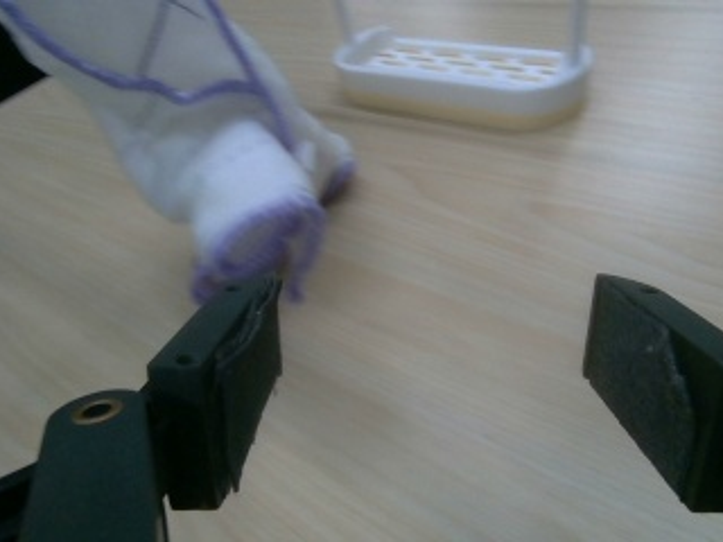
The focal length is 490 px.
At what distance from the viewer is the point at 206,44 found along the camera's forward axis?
18.9 cm

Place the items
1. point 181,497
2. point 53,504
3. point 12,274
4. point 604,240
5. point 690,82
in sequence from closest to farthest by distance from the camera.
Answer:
point 53,504 → point 181,497 → point 604,240 → point 690,82 → point 12,274

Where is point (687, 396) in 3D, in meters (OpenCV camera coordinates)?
(0.049, 0.019, 0.070)

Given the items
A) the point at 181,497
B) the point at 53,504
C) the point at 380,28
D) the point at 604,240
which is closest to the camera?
the point at 53,504

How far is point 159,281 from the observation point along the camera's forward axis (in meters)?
0.262

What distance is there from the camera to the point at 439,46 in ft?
1.085

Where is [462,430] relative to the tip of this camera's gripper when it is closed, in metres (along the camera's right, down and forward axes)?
(0.020, 0.048, 0.055)

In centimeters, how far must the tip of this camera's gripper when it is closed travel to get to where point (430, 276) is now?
10.5

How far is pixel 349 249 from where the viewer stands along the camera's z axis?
0.241m

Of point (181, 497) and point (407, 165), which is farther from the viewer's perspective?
point (407, 165)

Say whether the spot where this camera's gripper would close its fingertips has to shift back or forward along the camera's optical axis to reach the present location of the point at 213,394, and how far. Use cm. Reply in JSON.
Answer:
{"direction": "back", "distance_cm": 4.2}

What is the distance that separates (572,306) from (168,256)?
0.682 feet

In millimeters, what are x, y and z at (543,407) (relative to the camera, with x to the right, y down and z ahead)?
(62, 47, 164)

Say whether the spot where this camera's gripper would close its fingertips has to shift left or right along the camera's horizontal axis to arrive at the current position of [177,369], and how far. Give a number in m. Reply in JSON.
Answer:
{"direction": "left", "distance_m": 0.039}

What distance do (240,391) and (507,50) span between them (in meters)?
0.299

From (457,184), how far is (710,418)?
0.651ft

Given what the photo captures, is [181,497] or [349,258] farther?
[349,258]

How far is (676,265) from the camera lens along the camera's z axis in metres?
0.186

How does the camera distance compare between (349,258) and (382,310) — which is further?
(349,258)

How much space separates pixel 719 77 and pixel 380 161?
0.191 metres

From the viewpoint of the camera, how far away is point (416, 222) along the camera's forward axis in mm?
242

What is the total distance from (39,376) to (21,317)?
0.051m

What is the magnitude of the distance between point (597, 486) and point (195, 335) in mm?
130

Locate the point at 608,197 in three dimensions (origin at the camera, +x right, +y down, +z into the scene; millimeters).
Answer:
(114, -34, 219)

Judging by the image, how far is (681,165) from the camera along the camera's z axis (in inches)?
8.68

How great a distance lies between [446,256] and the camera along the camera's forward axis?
8.72 inches

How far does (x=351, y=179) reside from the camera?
0.278 meters
